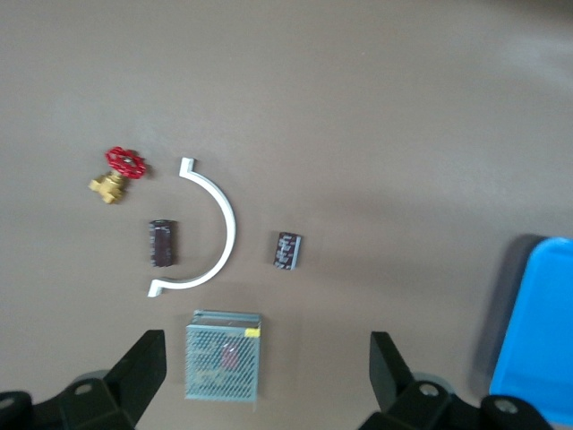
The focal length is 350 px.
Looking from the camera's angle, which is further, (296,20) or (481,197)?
(481,197)

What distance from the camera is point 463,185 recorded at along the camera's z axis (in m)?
0.48

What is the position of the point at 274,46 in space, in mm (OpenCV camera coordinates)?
(-20, -228, 457)

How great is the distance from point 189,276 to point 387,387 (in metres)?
0.42

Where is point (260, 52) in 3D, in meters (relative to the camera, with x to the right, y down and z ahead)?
(-0.039, -0.220, 0.458)

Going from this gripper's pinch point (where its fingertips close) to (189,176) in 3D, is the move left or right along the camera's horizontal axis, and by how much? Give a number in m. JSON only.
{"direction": "left", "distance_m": 0.121}

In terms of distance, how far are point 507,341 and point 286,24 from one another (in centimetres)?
52.7

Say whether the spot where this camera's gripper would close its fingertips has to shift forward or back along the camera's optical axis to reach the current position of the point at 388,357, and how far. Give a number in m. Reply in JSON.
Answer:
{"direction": "back", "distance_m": 0.039}

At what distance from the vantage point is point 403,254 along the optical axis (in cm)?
49.6

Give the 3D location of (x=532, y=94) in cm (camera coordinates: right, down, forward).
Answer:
(33.1, -16.9, 46.8)

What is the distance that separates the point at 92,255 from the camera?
49.3 cm

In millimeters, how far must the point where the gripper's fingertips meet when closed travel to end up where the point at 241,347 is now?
335

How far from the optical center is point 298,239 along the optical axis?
1.542 ft

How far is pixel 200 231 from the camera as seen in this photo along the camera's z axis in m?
0.49

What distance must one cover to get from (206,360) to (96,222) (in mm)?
248

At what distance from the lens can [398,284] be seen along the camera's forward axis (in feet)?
1.65

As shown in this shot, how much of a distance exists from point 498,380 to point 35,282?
678 mm

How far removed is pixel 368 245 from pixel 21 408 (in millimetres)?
440

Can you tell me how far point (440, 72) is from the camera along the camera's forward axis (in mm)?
463

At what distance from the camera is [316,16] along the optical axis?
1.484 ft

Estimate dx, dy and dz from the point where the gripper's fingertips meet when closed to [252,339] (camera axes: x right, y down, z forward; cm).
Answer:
(-3.9, 10.1, 30.8)

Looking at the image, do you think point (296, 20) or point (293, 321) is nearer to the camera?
point (296, 20)

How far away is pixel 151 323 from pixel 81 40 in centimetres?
39.9

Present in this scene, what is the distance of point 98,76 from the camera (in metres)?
0.46

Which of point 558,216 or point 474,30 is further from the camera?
point 558,216
